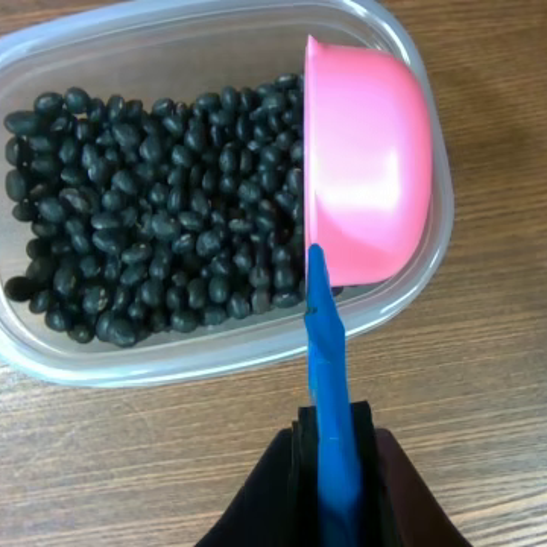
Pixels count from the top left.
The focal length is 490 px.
Tell me the distance between the camera and the bowl at x=148, y=50. Answer: 168 mm
Please estimate how far the pink scoop lies ahead of the gripper tips along its pointing axis. Answer: 68 mm
If I want the fingers aimed exactly at the bowl at x=148, y=50, how do I shift them without going forward? Answer: left 65 mm / up 71 mm
how far to strafe and how far to raise or lower to aim at the pink scoop Answer: right 8 mm / up 55 mm
Is the blue handle within a radius of 10 mm around the gripper fingertips? (yes/no) Answer: no
